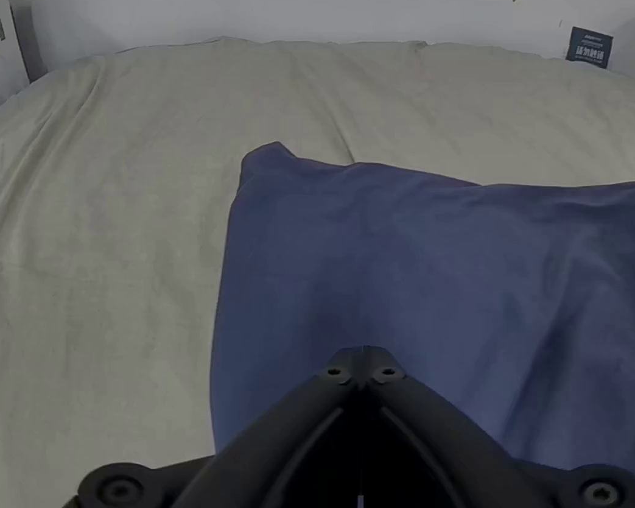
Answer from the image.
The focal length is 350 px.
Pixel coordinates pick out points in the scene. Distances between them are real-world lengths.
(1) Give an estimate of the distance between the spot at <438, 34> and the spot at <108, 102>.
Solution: approx 83.6 cm
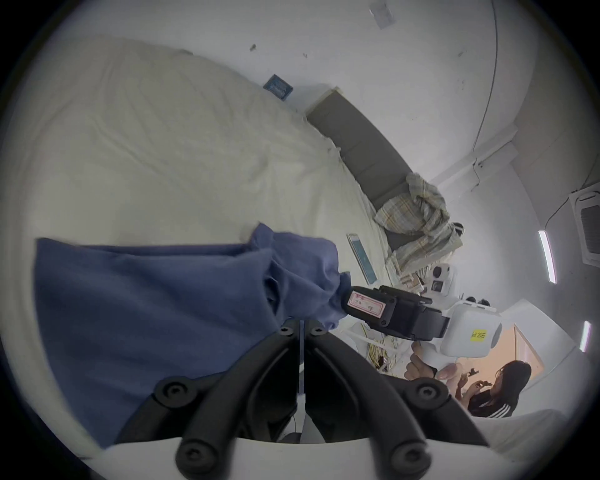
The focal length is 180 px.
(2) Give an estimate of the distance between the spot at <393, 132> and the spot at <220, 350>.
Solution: approx 229.1 cm
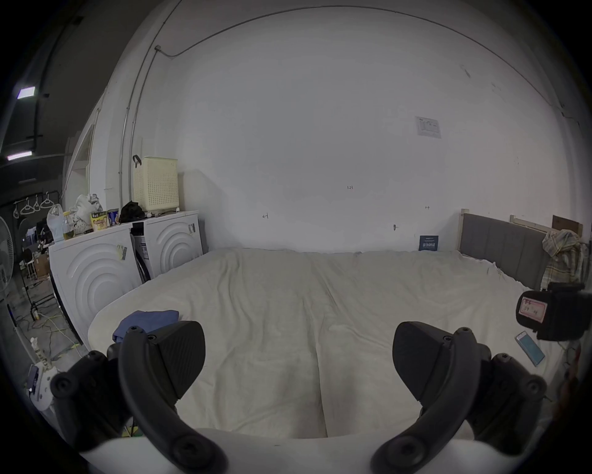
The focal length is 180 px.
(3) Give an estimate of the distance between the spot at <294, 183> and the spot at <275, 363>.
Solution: approx 113.4 cm
